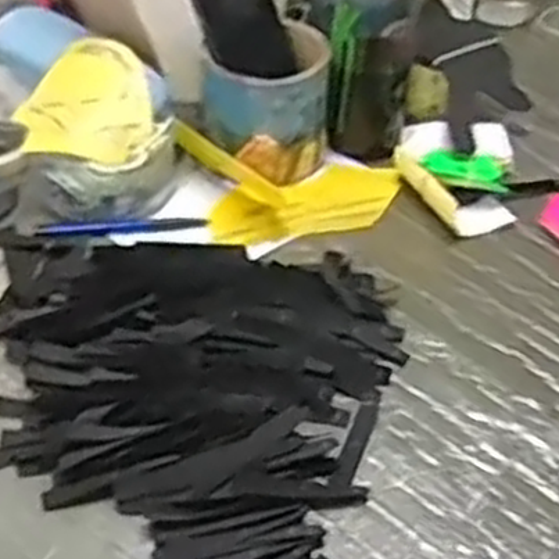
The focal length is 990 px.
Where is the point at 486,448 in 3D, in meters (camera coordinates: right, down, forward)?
(0.140, 0.115, 0.667)

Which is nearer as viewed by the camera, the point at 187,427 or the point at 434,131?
the point at 187,427

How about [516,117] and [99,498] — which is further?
[516,117]

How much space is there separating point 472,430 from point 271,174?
0.293 meters

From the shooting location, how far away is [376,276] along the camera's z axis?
78.7 centimetres

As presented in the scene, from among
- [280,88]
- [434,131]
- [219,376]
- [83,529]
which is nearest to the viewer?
[83,529]

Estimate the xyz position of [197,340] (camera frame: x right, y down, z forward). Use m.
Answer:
(-0.056, 0.042, 0.681)

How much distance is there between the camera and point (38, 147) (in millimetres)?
795

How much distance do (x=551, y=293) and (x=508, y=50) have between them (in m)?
0.304

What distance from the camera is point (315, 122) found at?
0.863 m

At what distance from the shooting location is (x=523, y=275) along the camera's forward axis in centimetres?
80.3

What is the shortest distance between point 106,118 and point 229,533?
1.162 ft

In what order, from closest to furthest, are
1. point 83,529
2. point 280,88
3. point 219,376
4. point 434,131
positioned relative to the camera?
point 83,529 < point 219,376 < point 280,88 < point 434,131

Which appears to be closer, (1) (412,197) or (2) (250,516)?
(2) (250,516)

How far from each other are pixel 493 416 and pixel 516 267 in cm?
16.5

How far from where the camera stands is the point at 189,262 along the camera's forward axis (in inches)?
29.27

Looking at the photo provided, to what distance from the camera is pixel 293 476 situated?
624 mm

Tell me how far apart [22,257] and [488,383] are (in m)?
0.371

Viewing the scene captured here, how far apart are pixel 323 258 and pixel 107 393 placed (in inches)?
8.41

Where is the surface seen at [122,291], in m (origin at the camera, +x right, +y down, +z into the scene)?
(-0.114, 0.010, 0.723)

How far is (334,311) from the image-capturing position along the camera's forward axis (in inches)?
29.35

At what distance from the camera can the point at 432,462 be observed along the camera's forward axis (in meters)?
0.660

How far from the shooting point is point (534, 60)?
3.326 feet
